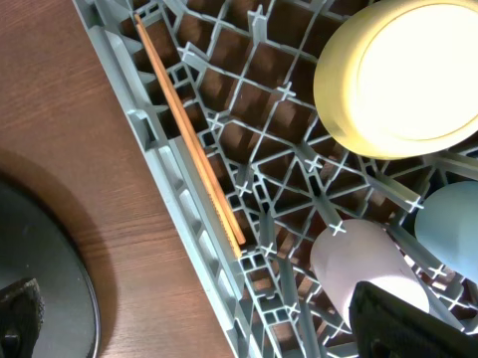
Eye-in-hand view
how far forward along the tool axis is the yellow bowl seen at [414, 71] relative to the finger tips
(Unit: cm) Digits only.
13.9
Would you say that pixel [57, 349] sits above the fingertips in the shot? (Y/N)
N
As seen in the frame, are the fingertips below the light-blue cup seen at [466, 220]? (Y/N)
Y
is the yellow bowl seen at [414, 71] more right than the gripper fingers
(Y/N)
Y
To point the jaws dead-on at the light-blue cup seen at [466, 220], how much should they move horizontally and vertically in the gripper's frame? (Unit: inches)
right 7.9, down 2.2
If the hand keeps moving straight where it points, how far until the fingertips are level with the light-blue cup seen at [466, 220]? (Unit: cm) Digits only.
13.1
